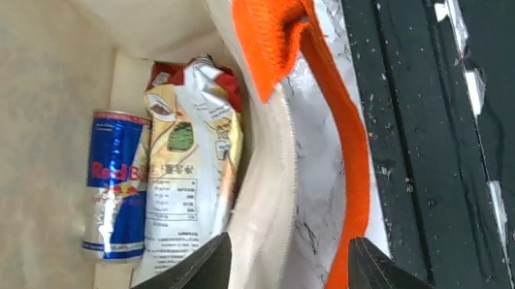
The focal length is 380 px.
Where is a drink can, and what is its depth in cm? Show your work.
Position in the image: (116, 180)
Endpoints: (112, 260), (121, 111)
Span in the image = √((121 - 112)² + (260 - 111)²) = 149 px
Real span ≈ 13.5 cm
Depth = focal length · real span / span in the image = 380 · 13.5 / 149 = 34.4 cm
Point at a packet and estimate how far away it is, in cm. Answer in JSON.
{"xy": [183, 189], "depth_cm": 35.2}
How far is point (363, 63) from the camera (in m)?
0.35
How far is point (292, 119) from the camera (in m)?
0.36
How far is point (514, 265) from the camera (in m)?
0.31
